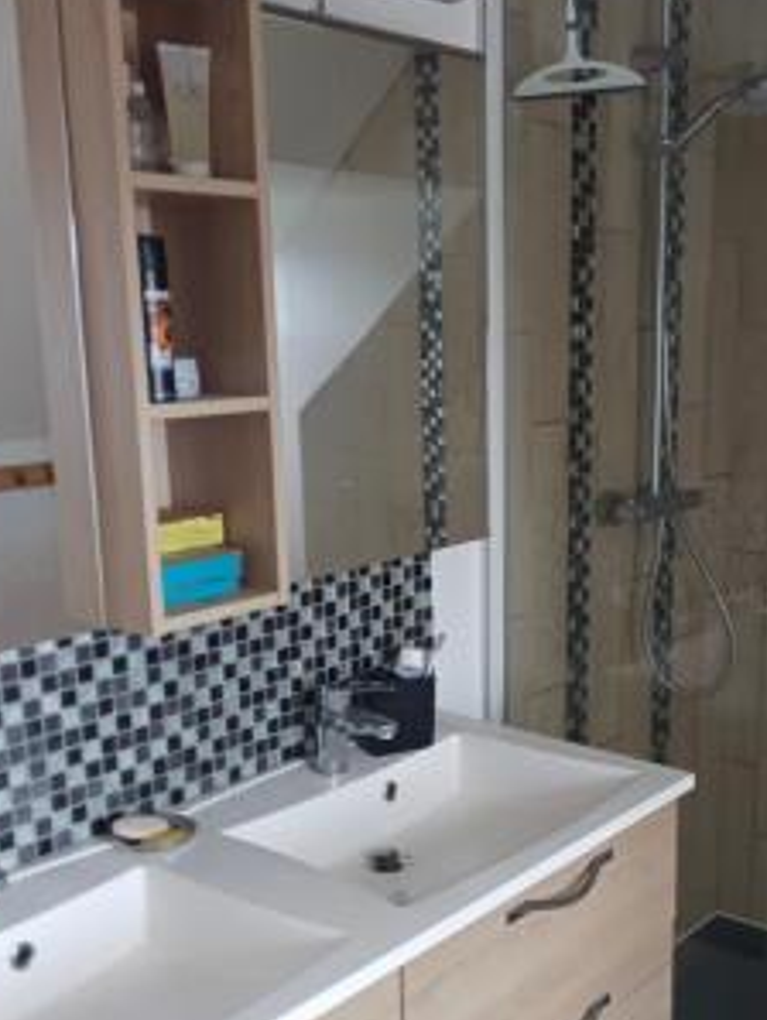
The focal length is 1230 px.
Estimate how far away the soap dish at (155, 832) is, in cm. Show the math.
Endpoints: (103, 831), (195, 831)
Real size ≈ 11.8 cm
Apparent size = 195 - 103 = 92 px
Distance = focal length * real size / apparent size = 1230 * 11.8 / 92 = 157.8 cm
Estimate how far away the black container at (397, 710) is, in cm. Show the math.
Endpoints: (393, 670), (393, 755)
Real size ≈ 13.2 cm
Apparent size = 755 - 670 = 85 px
Distance = focal length * real size / apparent size = 1230 * 13.2 / 85 = 191.0 cm
